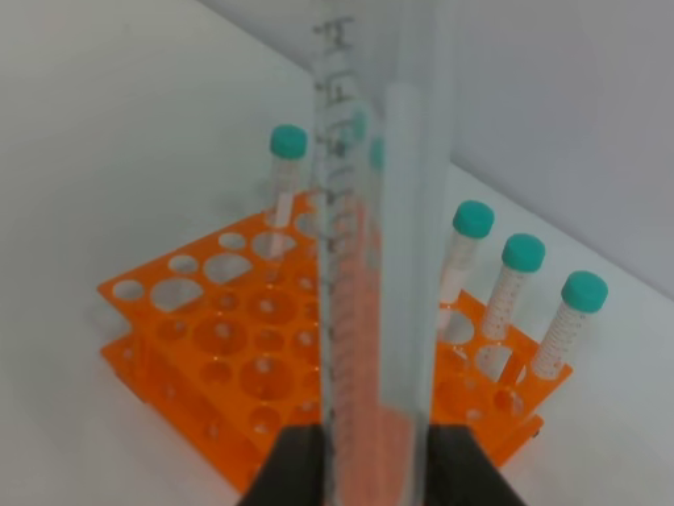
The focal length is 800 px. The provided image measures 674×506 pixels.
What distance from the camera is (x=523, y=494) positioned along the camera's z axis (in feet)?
1.455

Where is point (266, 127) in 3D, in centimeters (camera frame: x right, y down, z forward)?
(-5.9, -10.5, 67.7)

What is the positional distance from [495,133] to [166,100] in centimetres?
27.4

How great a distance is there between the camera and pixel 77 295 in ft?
1.623

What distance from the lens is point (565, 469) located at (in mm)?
462

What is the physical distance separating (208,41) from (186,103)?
0.374 ft

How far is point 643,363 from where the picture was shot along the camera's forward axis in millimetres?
545

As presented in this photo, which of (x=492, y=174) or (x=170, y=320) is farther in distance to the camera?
(x=492, y=174)

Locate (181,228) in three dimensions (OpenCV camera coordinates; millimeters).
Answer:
(-108, -17, 559)

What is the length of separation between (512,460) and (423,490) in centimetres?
37.4

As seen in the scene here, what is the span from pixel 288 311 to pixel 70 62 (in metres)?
0.372

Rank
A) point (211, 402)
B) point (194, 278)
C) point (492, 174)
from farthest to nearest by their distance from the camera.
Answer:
point (492, 174)
point (194, 278)
point (211, 402)

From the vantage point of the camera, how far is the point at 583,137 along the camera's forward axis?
60.3 cm

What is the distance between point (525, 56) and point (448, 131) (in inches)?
3.52

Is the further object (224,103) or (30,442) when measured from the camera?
(224,103)

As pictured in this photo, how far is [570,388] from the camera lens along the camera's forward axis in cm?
51.3

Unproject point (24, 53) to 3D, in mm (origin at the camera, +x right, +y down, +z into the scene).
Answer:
(-262, -167, 687)

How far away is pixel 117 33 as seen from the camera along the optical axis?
74.2 cm

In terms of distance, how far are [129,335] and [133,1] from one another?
442 millimetres

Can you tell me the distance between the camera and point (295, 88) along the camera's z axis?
2.408 ft

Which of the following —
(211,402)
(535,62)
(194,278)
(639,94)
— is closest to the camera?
(211,402)

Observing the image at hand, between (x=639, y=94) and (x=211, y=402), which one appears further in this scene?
(x=639, y=94)

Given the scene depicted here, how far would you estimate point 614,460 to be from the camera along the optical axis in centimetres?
47.4
